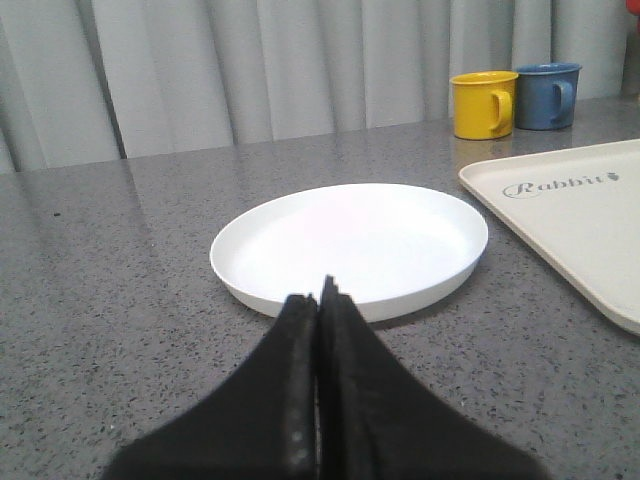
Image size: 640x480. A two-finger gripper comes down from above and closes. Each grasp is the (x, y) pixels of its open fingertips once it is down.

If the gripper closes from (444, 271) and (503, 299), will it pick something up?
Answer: Yes

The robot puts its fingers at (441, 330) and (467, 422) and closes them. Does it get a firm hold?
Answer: No

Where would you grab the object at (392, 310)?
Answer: [[391, 289], [403, 354]]

